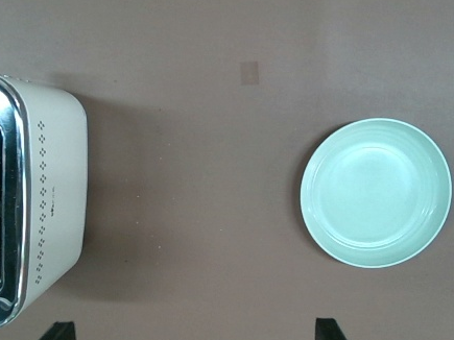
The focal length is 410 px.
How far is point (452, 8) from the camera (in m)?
0.522
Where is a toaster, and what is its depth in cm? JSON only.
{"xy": [5, 140], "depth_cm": 36.0}
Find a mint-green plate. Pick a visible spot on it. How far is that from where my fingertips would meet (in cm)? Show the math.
Where the fingertips would meet: at (198, 329), depth ≈ 16.4 cm
Mint-green plate: at (377, 183), depth ≈ 54.2 cm
Ahead = object depth - fingertip depth = 54.2 - 16.4 = 37.8 cm
Right of the fingertips ≈ 21.7 cm
Down from the fingertips ≈ -5.4 cm
Total distance = sqrt(ahead^2 + right^2 + down^2) = sqrt(37.8^2 + 21.7^2 + (-5.4)^2) = 43.9 cm
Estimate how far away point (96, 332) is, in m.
0.575
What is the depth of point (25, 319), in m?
0.573
